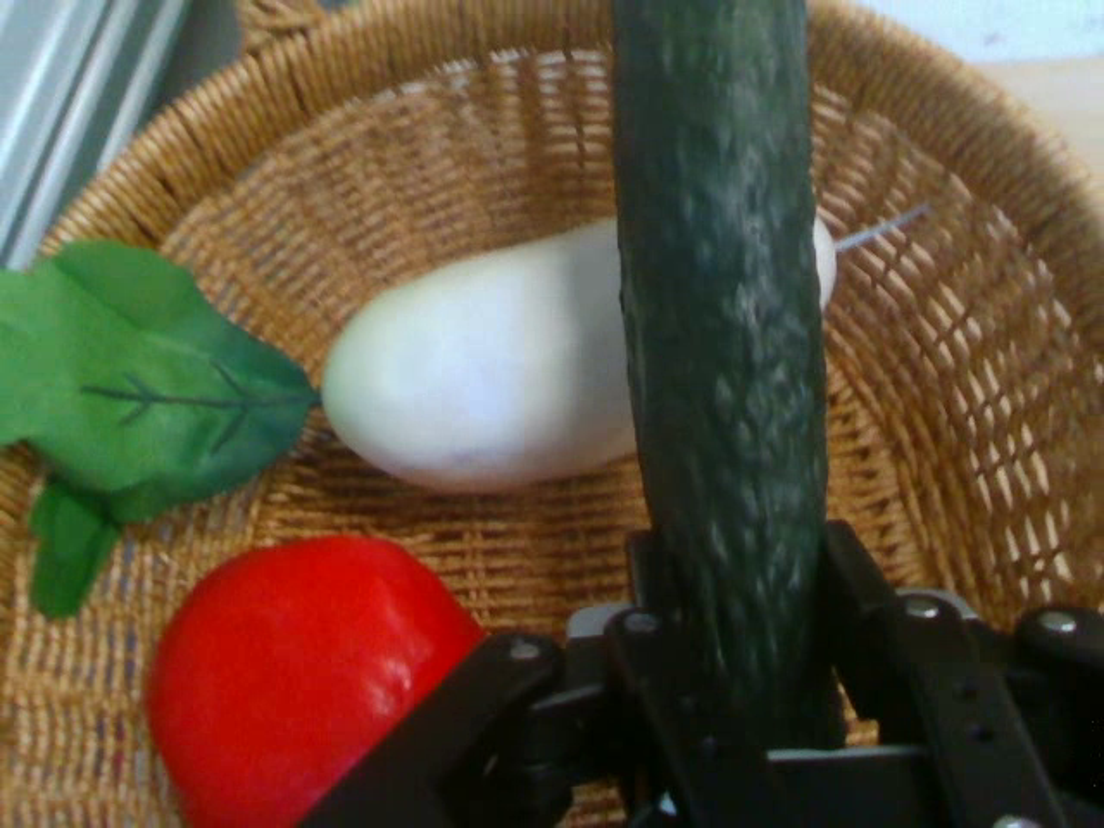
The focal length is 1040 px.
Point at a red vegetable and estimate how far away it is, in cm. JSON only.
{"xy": [292, 675], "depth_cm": 21.3}
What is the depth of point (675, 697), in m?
0.12
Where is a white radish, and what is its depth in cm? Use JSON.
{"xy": [483, 388], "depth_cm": 23.8}
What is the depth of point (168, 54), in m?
0.47
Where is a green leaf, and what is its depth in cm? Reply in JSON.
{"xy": [130, 388], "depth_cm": 22.7}
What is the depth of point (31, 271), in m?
0.22
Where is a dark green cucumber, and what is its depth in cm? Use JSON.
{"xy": [715, 328], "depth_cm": 16.1}
